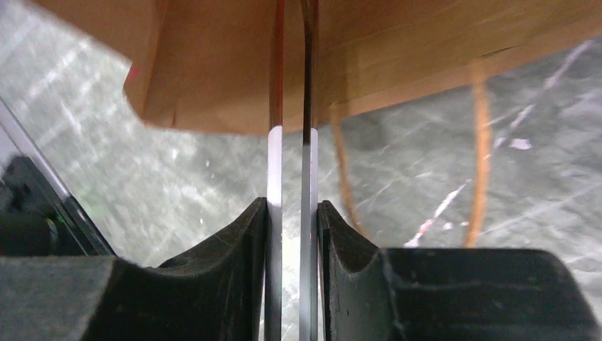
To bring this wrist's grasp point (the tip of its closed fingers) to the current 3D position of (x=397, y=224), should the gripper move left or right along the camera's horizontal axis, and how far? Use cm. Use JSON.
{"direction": "right", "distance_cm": 6.1}

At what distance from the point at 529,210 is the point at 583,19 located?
106mm

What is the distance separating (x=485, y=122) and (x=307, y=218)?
0.124 m

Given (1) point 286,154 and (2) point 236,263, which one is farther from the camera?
(1) point 286,154

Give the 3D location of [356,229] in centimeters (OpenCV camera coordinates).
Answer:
(3.2, 3.9, 19.6)

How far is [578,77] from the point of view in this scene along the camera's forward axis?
16.4 centimetres

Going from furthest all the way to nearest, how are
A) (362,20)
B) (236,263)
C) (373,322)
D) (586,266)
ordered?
1. (362,20)
2. (586,266)
3. (236,263)
4. (373,322)

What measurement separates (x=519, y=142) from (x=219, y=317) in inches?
7.07

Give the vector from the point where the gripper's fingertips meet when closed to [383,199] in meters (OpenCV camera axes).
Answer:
(0.054, 0.000, 0.043)

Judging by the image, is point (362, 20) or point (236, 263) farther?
point (362, 20)

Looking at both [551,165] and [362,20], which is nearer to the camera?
[551,165]

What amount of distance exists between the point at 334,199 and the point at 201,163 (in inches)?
4.40

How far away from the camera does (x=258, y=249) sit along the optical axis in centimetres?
10.9

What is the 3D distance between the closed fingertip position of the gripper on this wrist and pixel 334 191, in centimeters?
6.0

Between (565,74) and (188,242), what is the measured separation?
0.268m

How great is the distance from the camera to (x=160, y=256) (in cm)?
24.7

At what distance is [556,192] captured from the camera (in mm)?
163

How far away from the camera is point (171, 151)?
0.254 meters

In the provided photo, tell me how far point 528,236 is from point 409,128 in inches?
3.44

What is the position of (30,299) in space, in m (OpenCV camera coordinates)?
(-0.029, 0.013, 0.032)

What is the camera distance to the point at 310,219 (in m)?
0.128

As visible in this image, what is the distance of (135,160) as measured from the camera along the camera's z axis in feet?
0.876

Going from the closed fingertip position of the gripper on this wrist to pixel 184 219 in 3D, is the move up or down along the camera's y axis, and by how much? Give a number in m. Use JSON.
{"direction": "down", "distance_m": 0.021}

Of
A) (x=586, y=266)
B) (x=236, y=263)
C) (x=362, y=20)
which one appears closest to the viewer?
(x=236, y=263)

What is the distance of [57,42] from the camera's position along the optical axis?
32.0 cm

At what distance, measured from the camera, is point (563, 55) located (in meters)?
0.167

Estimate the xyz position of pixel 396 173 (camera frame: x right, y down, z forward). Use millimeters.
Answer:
(56, 3, 191)
